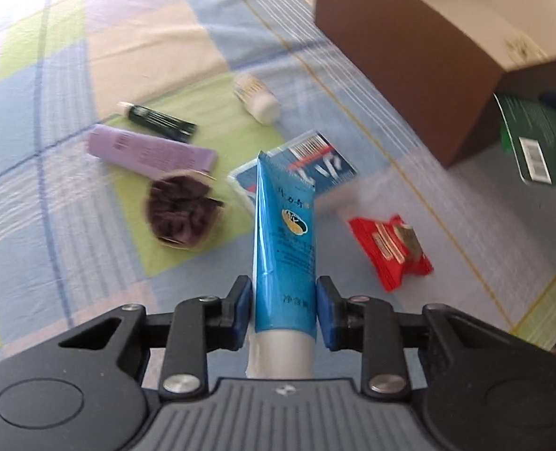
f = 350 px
Relative to the camera, the point at (365, 214) sits at a depth of 10.5 inches.
In this photo, of the point at (148, 18) and the point at (518, 114), the one closer to the camera is the point at (518, 114).
The direct distance between the point at (148, 18) and the point at (518, 114) works out to 17.1 inches.
The photo places the point at (326, 54) at a depth of 13.7 inches.
From the viewpoint of this photo, the point at (212, 224) is 9.1 inches away.
By my estimate, the point at (7, 59) is 13.9 inches from the camera.
